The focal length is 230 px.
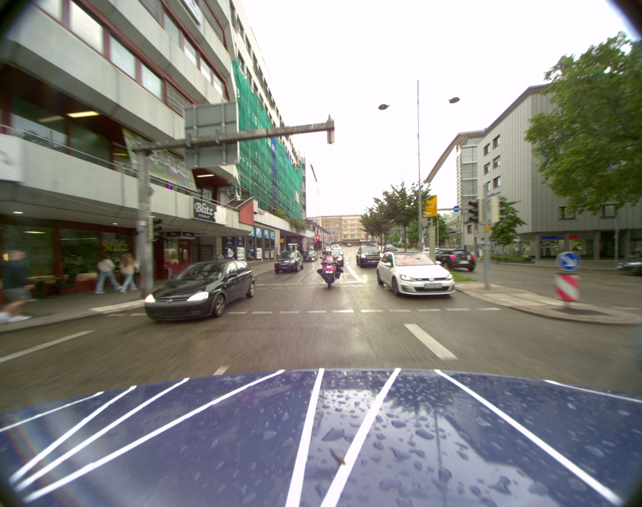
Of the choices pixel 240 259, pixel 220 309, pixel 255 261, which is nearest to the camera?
pixel 220 309

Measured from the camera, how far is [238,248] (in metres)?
21.2

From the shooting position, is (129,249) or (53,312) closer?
(53,312)

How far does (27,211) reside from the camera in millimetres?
6476

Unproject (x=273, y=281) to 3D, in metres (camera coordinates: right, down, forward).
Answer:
(-2.85, 1.50, 13.20)

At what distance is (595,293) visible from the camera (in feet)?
24.5

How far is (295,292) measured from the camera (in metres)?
9.48

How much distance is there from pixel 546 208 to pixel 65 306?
136 ft

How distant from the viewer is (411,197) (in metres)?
16.8

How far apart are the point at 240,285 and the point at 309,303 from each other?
226 centimetres

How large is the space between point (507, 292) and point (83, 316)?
13166 millimetres

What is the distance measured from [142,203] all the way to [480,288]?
499 inches

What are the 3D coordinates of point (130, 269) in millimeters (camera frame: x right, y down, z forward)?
(-8110, 567, 9560)

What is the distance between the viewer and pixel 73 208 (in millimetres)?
6964

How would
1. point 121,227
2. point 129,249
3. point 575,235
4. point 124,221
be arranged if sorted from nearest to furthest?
point 124,221 → point 121,227 → point 129,249 → point 575,235

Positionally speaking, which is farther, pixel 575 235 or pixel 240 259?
pixel 575 235

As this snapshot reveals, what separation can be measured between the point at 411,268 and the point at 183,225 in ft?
35.6

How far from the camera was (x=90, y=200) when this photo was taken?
7254mm

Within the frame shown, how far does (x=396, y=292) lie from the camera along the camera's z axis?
7.20 m

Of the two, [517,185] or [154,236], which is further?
[517,185]

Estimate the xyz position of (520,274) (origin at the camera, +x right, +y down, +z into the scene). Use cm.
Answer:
(1121, 104, 1278)

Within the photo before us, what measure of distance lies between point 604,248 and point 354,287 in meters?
43.6

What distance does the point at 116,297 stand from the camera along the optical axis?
9008mm
